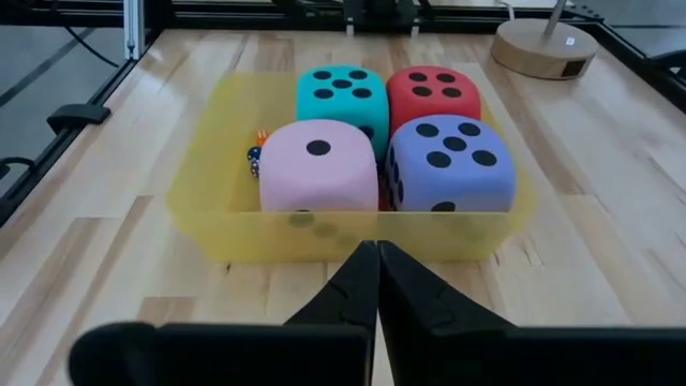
Q: If someone slid the pink die at (317, 164) over to the yellow tray at (241, 234), would it travel up or down in the frame?
A: down
Q: how far and which way, in camera directions (left/right, up/down, forward/back), is the cyan die at (341, 89) from the tiny purple die at (451, 171)? [centimetres] Count right and up and forward as positive.
A: -7.4, +7.5, +6.8
Q: Keeping the yellow tray at (241, 234) where it is, which way must the tiny purple die at (451, 171) be moved to reach it, right or left?
A: left
